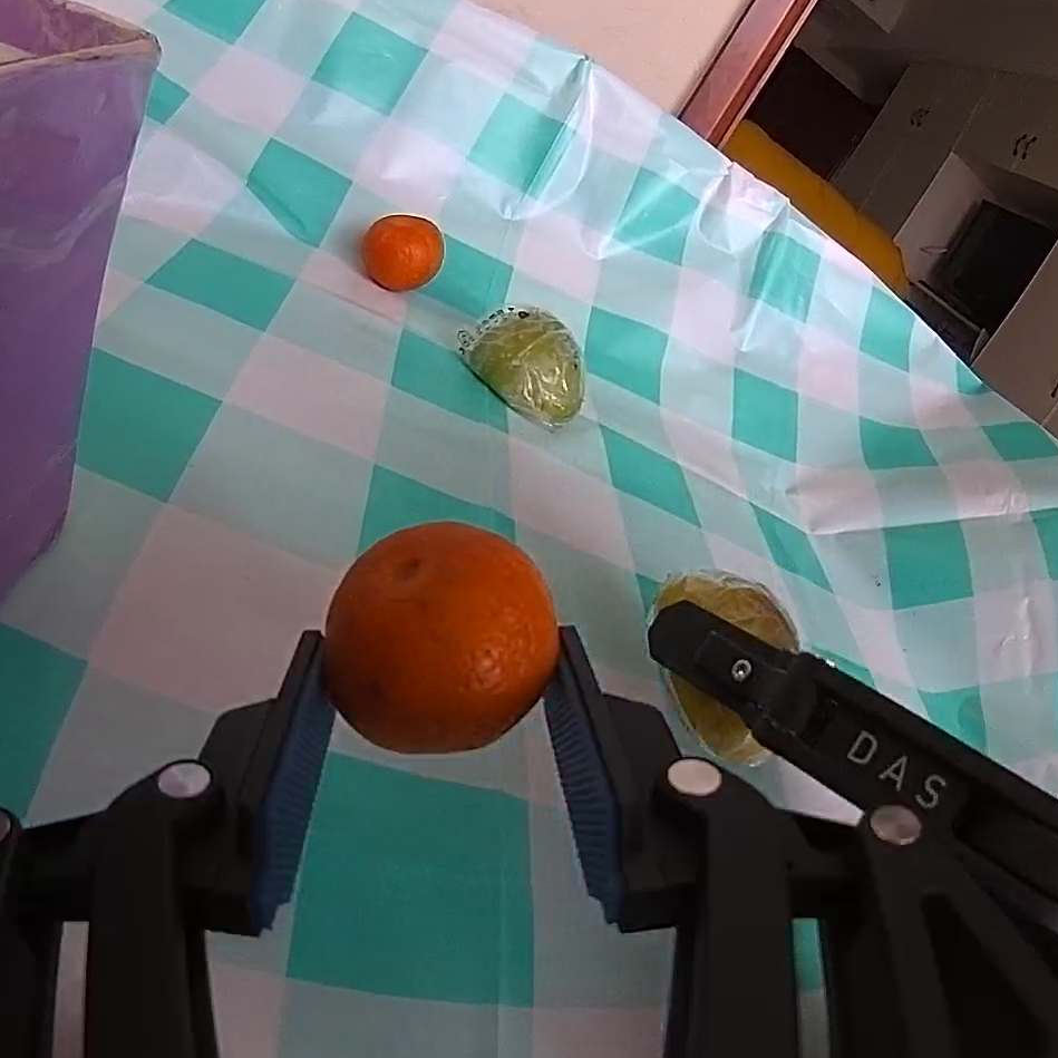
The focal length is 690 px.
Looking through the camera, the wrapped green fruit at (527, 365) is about 31.8 cm away.
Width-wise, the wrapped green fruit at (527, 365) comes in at 6.5 cm.
